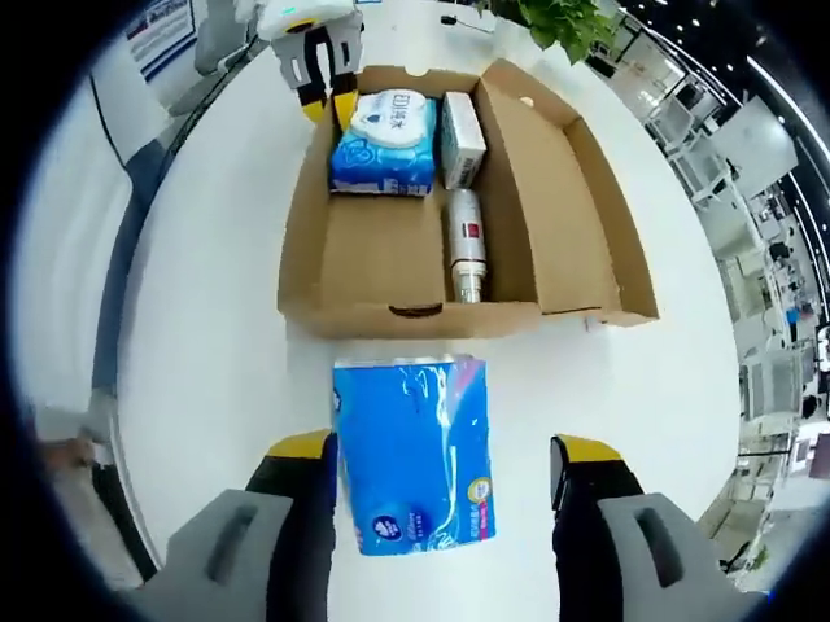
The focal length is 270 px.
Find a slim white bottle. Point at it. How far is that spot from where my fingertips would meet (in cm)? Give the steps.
Where the fingertips would meet: pixel (457, 428), depth ≈ 12.8 cm
Slim white bottle: pixel (468, 258), depth ≈ 22.3 cm
Ahead = object depth − fingertip depth = 22.3 − 12.8 = 9.5 cm
Right of the fingertips ≈ 1.7 cm
Down from the fingertips ≈ -10.4 cm
Total distance = √(ahead² + right² + down²) = √(9.5² + 1.7² + (-10.4)²) = 14.2 cm
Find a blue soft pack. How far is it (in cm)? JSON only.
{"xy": [381, 156], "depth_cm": 21.1}
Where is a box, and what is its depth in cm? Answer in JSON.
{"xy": [365, 275], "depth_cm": 23.1}
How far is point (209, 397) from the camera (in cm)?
17.6
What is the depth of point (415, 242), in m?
0.249
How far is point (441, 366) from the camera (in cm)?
16.0
